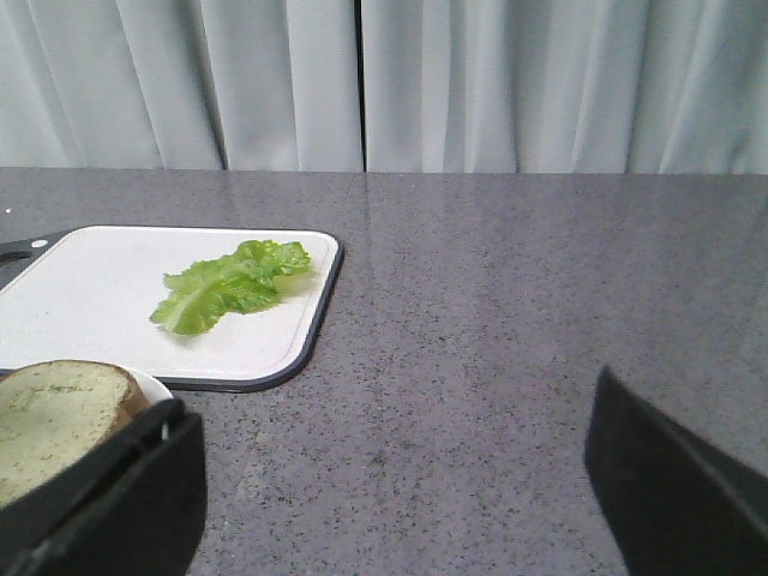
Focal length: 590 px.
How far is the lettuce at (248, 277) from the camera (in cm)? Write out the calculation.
Actual span: about 14.5 cm
Edge pixels: (151, 314), (308, 255)
Apparent span = sqrt((308 - 151)^2 + (314 - 255)^2) = 168 px
Depth = focal length * actual span / apparent span = 590 * 14.5 / 168 = 50.9 cm
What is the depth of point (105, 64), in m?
0.75
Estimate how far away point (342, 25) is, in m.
0.70
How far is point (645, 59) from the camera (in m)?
0.69
